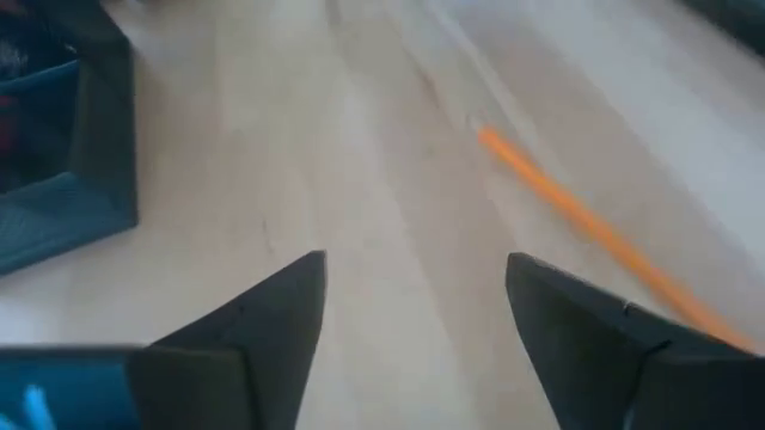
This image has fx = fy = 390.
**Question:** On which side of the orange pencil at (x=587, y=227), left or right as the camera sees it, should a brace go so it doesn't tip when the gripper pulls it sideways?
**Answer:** left

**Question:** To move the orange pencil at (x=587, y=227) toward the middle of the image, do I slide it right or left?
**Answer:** left

